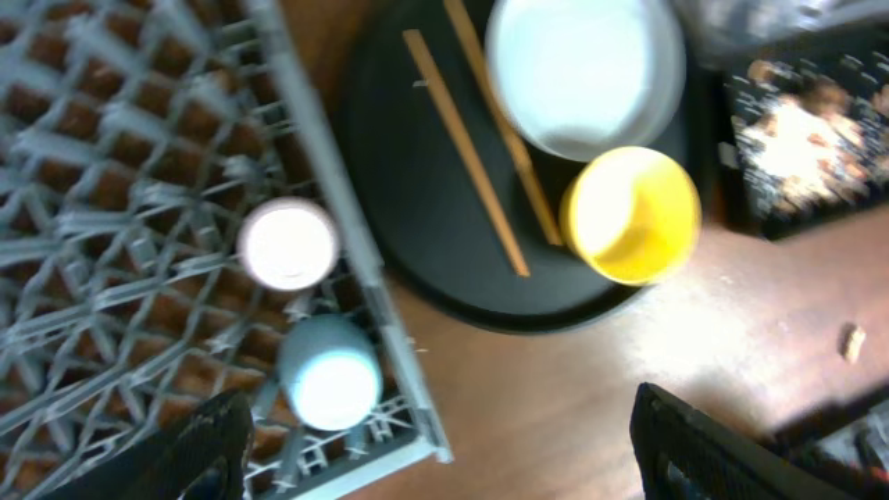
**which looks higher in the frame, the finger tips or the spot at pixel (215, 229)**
In the frame, the spot at pixel (215, 229) appears higher than the finger tips.

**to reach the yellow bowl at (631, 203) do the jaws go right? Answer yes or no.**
Yes.

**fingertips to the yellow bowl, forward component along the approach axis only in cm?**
34.4cm along the approach axis.

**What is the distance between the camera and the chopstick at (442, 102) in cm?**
Close to 40.0cm.

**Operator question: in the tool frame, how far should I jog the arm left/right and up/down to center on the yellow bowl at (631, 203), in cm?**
Shift 18.1cm to the right and 7.9cm down.

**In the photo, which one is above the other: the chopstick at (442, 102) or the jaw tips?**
In the photo, the chopstick at (442, 102) is above the jaw tips.

